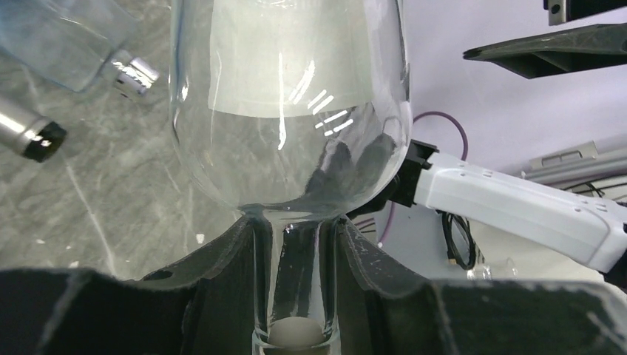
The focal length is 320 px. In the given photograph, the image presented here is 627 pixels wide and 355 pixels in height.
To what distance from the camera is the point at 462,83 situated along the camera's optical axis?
59.2cm

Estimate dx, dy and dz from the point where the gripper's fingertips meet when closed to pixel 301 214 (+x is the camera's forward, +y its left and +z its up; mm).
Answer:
(-27, -2, 4)

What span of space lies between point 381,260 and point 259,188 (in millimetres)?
49

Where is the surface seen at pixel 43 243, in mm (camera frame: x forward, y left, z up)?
(235, 201, -48)

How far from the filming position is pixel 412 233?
24.93 inches

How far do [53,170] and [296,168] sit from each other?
24.4 centimetres

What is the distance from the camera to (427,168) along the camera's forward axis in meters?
0.366

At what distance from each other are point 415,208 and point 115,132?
55.9 centimetres

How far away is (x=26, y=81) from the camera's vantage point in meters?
0.253

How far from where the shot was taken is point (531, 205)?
1.059ft

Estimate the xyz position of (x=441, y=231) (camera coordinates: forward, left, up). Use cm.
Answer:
(72.8, -29.4, -12.0)

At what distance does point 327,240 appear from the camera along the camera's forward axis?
0.129m

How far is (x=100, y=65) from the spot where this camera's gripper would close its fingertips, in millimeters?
203

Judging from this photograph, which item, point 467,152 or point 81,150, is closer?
point 81,150

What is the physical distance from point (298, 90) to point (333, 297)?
80 mm

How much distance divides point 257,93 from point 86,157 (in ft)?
0.782

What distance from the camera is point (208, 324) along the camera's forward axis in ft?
0.213

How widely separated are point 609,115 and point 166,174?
68.3cm

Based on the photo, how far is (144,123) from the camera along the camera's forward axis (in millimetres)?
311

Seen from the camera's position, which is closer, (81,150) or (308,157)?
(308,157)

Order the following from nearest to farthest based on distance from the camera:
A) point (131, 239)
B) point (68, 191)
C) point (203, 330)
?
point (203, 330)
point (68, 191)
point (131, 239)

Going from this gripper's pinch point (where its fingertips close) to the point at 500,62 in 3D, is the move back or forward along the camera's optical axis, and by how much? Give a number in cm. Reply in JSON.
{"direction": "forward", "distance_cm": 5.5}

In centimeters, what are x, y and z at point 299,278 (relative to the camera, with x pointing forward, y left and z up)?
(12.6, 0.5, -3.9)

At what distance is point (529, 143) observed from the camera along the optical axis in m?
0.608

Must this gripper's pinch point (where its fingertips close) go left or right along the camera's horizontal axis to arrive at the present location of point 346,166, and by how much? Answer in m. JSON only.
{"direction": "right", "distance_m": 0.018}

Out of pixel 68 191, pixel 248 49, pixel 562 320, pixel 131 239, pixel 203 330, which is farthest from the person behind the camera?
pixel 131 239
